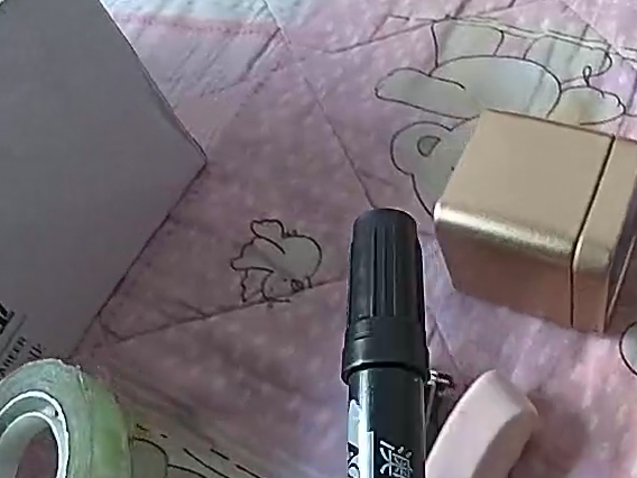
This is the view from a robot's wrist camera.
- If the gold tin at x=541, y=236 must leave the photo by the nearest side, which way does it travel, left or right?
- right
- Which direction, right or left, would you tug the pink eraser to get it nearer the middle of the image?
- left
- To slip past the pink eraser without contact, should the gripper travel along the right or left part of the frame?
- left
